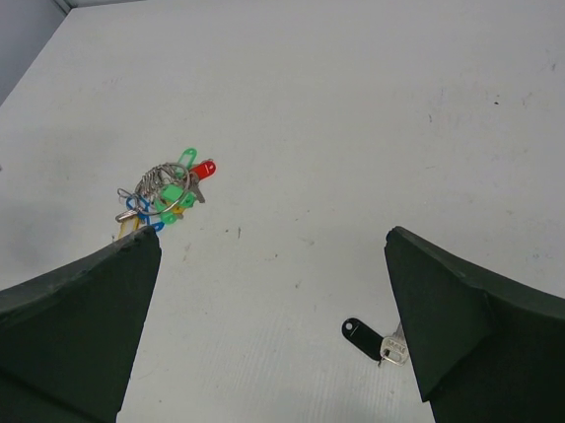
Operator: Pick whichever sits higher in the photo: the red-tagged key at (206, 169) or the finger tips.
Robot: The red-tagged key at (206, 169)
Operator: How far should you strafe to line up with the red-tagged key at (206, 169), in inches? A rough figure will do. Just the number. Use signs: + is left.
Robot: +4
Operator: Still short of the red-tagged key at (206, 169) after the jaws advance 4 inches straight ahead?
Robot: Yep
